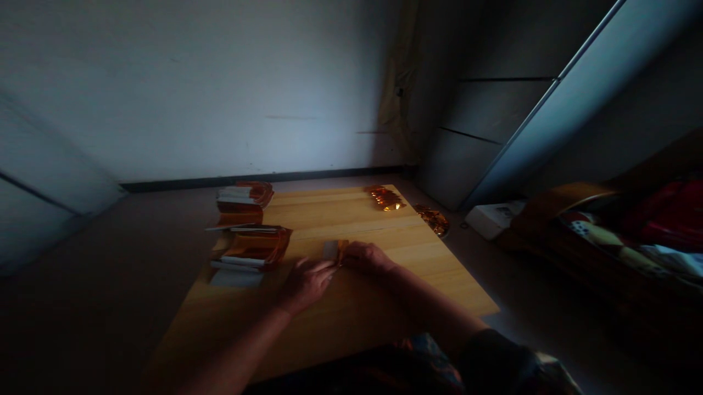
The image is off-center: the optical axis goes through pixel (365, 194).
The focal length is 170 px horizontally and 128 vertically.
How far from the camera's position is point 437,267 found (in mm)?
425

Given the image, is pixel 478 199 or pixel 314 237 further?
pixel 478 199

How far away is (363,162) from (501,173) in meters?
1.128

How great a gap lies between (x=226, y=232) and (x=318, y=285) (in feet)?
1.142

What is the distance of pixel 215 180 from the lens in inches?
63.54

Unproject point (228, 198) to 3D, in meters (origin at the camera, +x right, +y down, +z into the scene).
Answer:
(-0.408, 0.014, 0.516)

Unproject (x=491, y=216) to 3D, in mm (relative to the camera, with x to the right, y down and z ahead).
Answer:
(841, 189, 1145)

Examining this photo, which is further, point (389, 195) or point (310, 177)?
point (310, 177)

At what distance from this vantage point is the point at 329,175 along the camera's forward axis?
6.288 feet

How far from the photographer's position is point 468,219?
4.237ft

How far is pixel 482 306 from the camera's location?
0.354 metres

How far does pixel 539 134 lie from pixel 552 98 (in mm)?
203

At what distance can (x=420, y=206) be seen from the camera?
1309 mm

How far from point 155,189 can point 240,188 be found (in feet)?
5.922

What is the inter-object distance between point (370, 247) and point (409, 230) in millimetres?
190

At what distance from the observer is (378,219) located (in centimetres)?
56.8

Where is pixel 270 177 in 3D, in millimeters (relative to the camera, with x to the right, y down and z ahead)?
(-875, -223, 1598)

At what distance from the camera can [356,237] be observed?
1.632 ft

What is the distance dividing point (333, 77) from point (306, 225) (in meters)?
1.409

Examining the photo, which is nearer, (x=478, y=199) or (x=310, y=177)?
(x=478, y=199)

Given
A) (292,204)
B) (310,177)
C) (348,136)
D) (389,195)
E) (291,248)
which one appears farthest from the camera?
(310,177)

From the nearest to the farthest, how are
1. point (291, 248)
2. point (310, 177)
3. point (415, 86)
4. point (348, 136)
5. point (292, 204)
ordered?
point (291, 248) → point (292, 204) → point (415, 86) → point (348, 136) → point (310, 177)

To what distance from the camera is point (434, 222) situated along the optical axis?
1.126m
